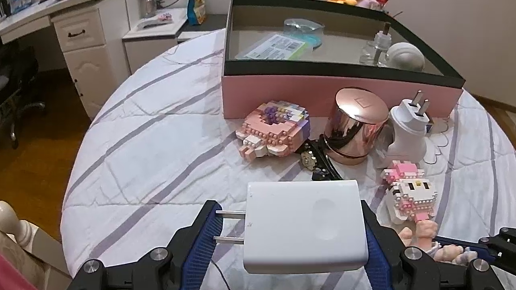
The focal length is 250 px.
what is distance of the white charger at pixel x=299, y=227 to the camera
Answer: 93 mm
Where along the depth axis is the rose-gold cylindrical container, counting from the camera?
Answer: 177 mm
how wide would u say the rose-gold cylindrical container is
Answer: 42 mm
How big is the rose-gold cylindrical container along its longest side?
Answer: 65 mm
